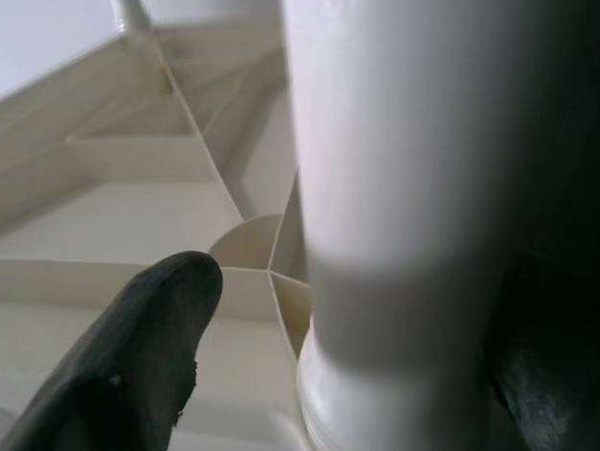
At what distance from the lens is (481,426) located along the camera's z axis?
8.3 centimetres

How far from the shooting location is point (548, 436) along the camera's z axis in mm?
63

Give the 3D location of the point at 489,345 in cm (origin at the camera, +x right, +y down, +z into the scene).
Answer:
(3.7, 2.3, 7.5)

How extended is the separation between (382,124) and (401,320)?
1.31 inches

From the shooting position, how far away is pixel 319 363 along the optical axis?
8.7cm

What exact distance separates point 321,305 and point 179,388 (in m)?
0.032

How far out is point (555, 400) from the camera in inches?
2.46

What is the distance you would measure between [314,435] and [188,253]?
54 millimetres

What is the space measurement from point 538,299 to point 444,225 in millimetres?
29

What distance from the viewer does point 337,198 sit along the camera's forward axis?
63mm

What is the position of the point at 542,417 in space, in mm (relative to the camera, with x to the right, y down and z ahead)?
(40, 31, 64)

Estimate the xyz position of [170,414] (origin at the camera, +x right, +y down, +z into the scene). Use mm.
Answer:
(-24, 35, 72)

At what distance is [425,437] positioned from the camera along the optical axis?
8.0cm

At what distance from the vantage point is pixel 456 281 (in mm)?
63

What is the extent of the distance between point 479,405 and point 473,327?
23 mm

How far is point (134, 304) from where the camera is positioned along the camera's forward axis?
0.224ft

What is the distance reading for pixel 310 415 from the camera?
9.5 centimetres

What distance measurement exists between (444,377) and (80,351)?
0.065m
